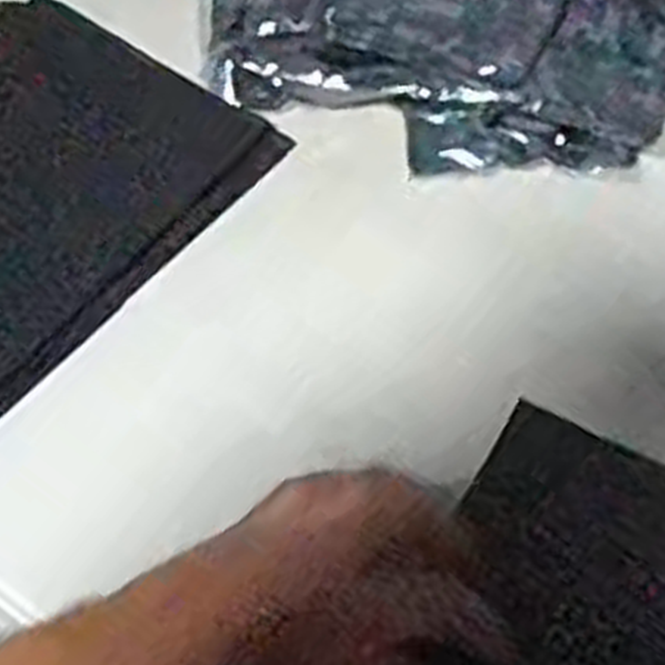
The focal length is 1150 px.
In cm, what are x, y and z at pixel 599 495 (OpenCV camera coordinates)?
(11.5, 7.1, 53.1)

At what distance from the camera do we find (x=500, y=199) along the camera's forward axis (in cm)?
63.4

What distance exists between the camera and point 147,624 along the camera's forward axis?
16.99 inches

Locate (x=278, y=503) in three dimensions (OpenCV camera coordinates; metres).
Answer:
(-0.023, 0.069, 0.474)

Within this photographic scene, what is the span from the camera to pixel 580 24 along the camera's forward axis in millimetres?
633

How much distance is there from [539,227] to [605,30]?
111 millimetres

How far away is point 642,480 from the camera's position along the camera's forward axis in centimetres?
53.1

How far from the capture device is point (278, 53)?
63.4 cm

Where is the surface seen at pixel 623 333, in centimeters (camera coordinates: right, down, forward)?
(14.9, 0.0, 62.9)

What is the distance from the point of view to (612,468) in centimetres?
53.1

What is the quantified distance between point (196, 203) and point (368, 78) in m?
0.116

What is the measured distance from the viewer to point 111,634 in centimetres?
42.5

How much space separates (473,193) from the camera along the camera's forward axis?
0.634 metres

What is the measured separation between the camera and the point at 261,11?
66.4 cm

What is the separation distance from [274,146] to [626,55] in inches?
7.52

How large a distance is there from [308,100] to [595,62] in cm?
15.2

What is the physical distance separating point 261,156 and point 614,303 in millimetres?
201

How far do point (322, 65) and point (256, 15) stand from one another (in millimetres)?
65
